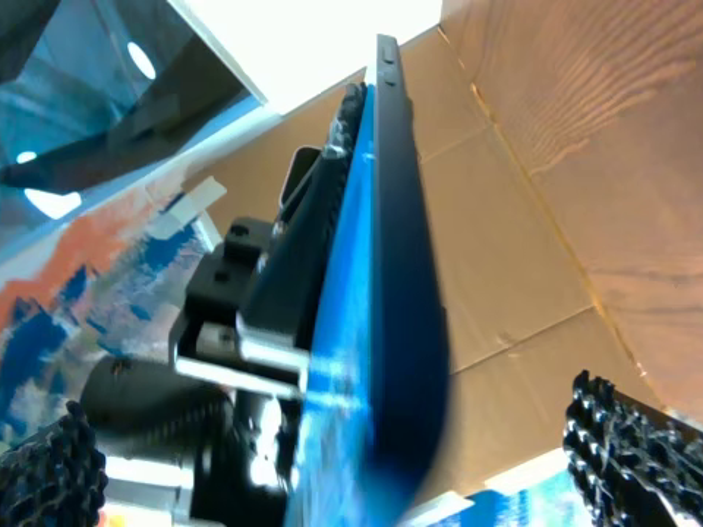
Prompt: What distance is pixel column 689, row 239 from the camera at (cm)? No need to be exact.
Response: ~52 cm.

Prompt: Give the 3D distance separating pixel column 138, row 419 and pixel column 469, row 226. (Unit: cm) No need to be exact.
Response: ~79 cm.

Prompt: Let me check the distance from pixel column 687, row 466 to pixel column 43, row 390. (Unit: cm) No need to be exact.
Response: ~127 cm.

Prompt: Find the distance between pixel column 101, row 169 and the camera. (Unit: cm) No need to be exact.
Response: ~91 cm.

Prompt: How far from pixel column 101, row 169 is pixel column 689, row 239 (cm)? No need to be exact.
Response: ~95 cm.

Prompt: In this image, which is closer: pixel column 43, row 390 or pixel column 664, row 352?
Response: Pixel column 664, row 352.

Prompt: distance camera pixel column 469, row 226
(Unit: cm) No need to be exact.
Response: ~91 cm.

Prompt: Which one's further back, pixel column 687, row 466 or pixel column 138, row 419?
Response: Pixel column 138, row 419.

